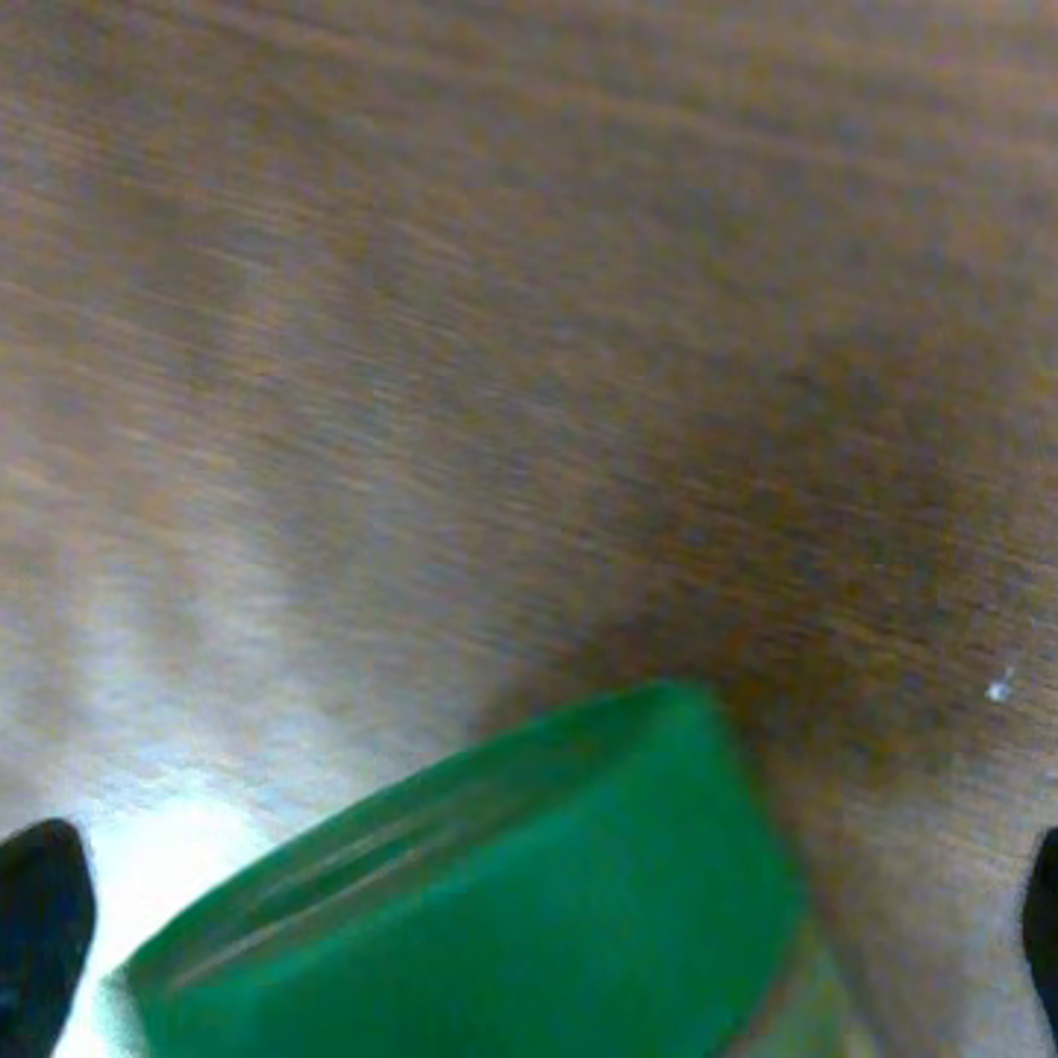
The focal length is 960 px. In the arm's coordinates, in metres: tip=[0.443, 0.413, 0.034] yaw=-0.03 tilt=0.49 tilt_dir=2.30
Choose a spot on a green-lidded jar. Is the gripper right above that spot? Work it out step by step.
Green-lidded jar: pixel (545, 906)
Where the gripper would land: (550, 875)
Error right in the image ≈ 0.000 m
Error up in the image ≈ -0.002 m
Image right, in the arm's axes = (cos(yaw), sin(yaw)) = (cos(-0.03), sin(-0.03)) = (1.000, -0.030)
Image up, in the arm's axes = (-sin(yaw), cos(yaw)) = (0.030, 1.000)
Move = error right × image right + error up × image up = 0.000 × (1.000, -0.030) + (-0.002) × (0.030, 1.000) = (0.000, -0.002) m
Target = tip + move = (0.443, 0.413) + (0.000, -0.002) = (0.443, 0.411) m
Length of the move = √(0.000² + (-0.002)²) = 0.002 m
Lined up (within 0.02 m)? 0.002 < 0.02, so yes
